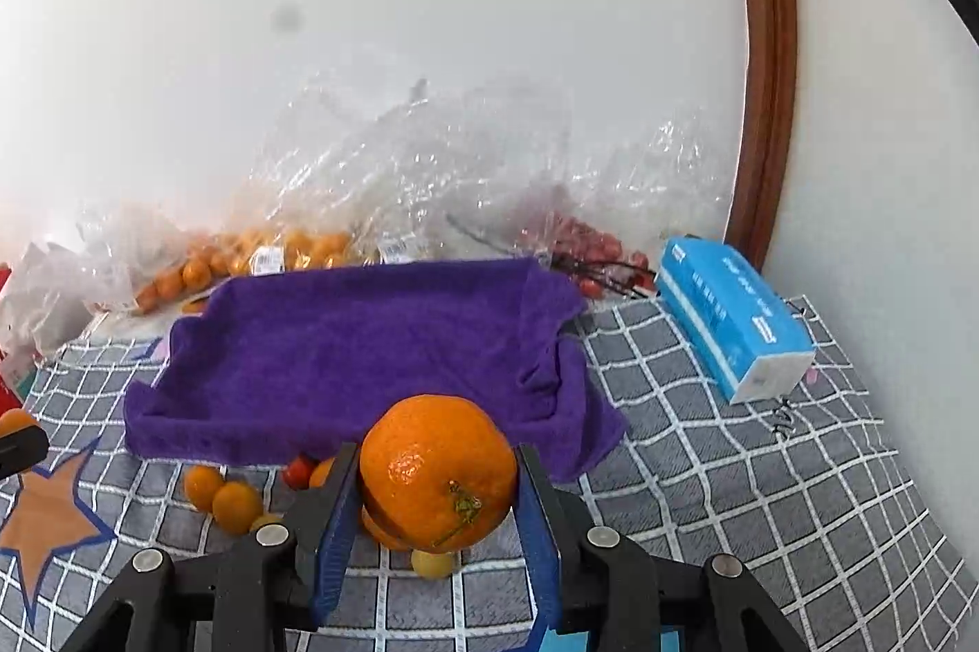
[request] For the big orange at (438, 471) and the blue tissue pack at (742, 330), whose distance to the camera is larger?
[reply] My answer is the blue tissue pack.
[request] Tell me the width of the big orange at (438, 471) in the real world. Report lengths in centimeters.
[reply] It measures about 4 centimeters.
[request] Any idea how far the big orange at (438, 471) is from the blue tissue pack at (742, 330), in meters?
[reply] They're about 0.28 meters apart.
